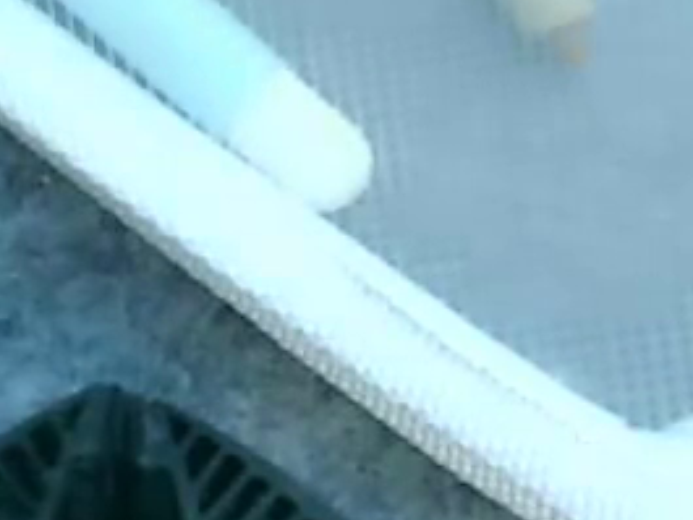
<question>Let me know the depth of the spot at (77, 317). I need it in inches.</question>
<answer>The camera is separated from the spot at (77, 317) by 5.5 in.</answer>
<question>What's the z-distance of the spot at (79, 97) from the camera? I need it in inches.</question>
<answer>The depth at the spot at (79, 97) is 4.8 in.</answer>
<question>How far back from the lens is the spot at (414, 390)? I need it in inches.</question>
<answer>In camera coordinates, the spot at (414, 390) has a depth of 4.7 in.</answer>
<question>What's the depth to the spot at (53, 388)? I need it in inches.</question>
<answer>The spot at (53, 388) appears at a camera distance of 5.4 in.</answer>
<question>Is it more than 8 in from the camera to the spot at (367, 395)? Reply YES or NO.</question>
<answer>NO</answer>
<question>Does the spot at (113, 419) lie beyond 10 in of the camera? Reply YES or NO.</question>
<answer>NO</answer>
